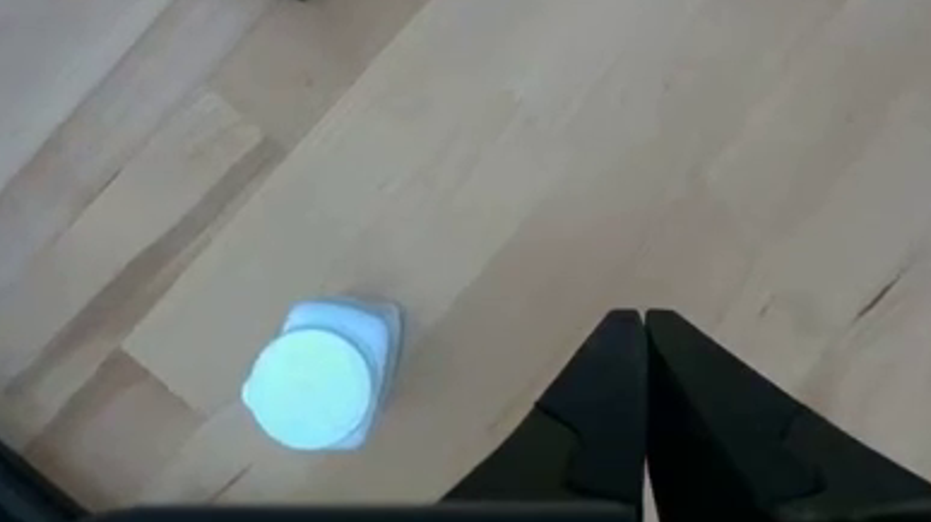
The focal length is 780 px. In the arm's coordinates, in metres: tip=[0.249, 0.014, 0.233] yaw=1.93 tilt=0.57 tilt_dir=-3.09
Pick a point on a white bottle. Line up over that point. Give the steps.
White bottle: at (313, 388)
Spot straight below the gripper: (488, 365)
Error right in the image ≈ -0.064 m
Error up in the image ≈ -0.008 m
Image right, in the arm's axes = (cos(yaw), sin(yaw)) = (cos(1.93), sin(1.93)) = (-0.352, 0.936)
Image up, in the arm's axes = (-sin(yaw), cos(yaw)) = (-0.936, -0.352)
Move = error right * image right + error up * image up = -0.064 * (-0.352, 0.936) + (-0.008) * (-0.936, -0.352) = (0.030, -0.057) m
Target = tip + move = (0.249, 0.014) + (0.030, -0.057) = (0.279, -0.043) m
Length of the move = sqrt(0.030^2 + (-0.057)^2) = 0.064 m
Lined up to begin with (within 0.02 m)? 0.064 >= 0.02, so no
